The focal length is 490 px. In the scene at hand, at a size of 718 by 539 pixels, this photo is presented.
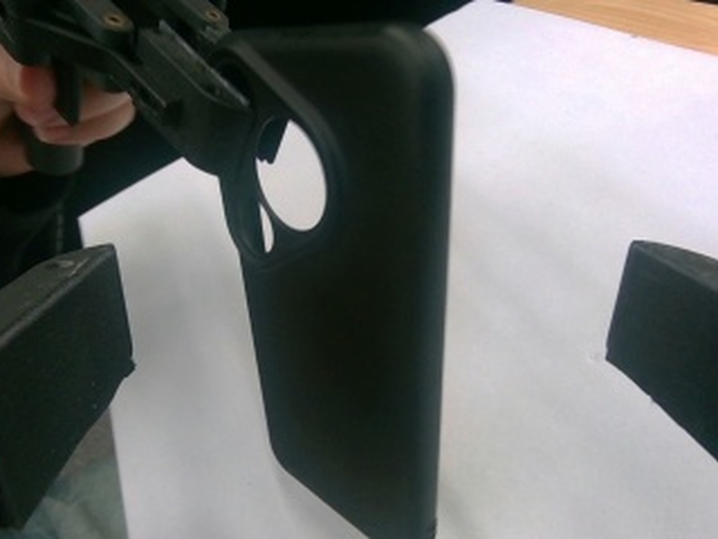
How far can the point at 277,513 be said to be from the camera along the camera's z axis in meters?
0.233

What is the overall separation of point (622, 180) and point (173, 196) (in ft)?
1.230

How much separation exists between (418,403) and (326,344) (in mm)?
33

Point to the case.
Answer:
(353, 293)

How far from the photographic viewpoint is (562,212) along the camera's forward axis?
1.027ft

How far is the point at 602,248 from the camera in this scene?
286 mm

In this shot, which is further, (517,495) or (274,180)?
(274,180)

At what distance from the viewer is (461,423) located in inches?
9.43

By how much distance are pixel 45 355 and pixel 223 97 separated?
0.277ft

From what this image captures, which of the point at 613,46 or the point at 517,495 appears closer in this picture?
the point at 517,495

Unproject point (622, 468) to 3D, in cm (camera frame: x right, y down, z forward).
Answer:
(11.0, 8.3, 20.8)

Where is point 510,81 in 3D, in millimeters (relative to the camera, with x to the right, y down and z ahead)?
(131, -163, 429)

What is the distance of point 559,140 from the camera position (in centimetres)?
35.9

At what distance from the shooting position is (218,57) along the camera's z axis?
5.35 inches

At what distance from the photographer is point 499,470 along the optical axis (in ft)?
0.723

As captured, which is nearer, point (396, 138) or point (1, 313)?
point (1, 313)

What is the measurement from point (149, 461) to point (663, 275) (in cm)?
27.7

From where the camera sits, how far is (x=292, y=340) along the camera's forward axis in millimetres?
161
